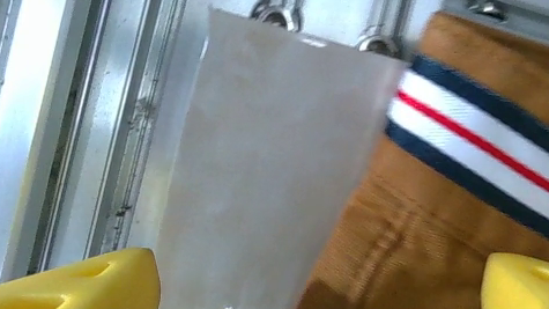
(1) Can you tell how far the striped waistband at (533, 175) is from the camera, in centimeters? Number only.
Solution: 9.0
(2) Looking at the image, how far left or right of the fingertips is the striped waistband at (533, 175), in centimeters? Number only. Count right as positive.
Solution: +4.2
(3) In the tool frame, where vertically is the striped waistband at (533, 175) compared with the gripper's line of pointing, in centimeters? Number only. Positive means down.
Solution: -2.0
